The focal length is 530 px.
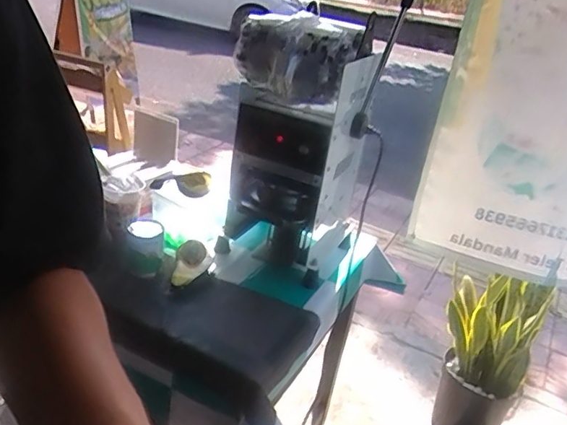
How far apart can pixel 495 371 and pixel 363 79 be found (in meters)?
0.991

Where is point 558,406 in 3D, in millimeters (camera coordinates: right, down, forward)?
(950, 671, 1866)

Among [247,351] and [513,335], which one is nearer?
[247,351]

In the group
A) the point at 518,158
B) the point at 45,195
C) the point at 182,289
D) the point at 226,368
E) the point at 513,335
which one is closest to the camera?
the point at 45,195

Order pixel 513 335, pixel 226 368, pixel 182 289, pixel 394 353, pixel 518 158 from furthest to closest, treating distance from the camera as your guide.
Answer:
1. pixel 394 353
2. pixel 513 335
3. pixel 518 158
4. pixel 182 289
5. pixel 226 368

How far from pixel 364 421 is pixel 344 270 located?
0.713m

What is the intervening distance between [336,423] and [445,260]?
1064mm

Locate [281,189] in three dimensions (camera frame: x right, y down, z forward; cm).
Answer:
(-0.5, -5.0, 115.1)

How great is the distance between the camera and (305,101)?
0.986 metres

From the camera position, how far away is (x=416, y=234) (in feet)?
4.897

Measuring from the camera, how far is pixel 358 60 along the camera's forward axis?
112.1 cm

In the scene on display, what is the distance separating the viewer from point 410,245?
8.616 feet

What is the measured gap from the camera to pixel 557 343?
85.35 inches

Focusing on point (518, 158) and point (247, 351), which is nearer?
point (247, 351)

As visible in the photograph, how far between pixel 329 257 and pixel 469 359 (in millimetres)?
647

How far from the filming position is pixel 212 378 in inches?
35.42

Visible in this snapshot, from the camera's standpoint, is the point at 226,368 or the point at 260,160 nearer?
the point at 226,368

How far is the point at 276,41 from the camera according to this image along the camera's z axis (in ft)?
3.068

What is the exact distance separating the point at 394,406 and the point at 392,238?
114.6 centimetres

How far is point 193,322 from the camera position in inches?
38.26

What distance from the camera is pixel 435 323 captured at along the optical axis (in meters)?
2.182

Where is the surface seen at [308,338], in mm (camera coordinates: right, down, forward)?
(47, 237, 1006)

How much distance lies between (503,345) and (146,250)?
1.042 metres
